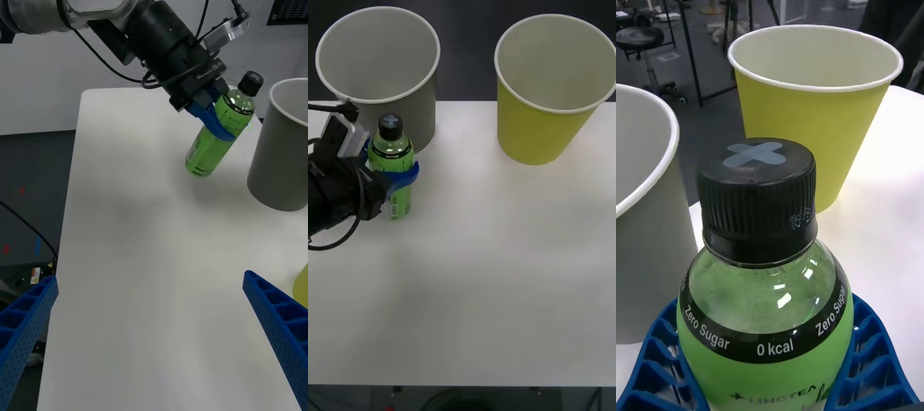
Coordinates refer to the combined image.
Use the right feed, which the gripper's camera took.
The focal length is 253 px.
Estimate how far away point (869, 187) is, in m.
0.474
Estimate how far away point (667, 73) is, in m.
2.422
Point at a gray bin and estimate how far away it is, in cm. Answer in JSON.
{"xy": [642, 257], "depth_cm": 19.0}
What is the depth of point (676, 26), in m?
3.144
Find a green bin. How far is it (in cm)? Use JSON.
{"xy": [808, 122], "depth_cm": 27.3}
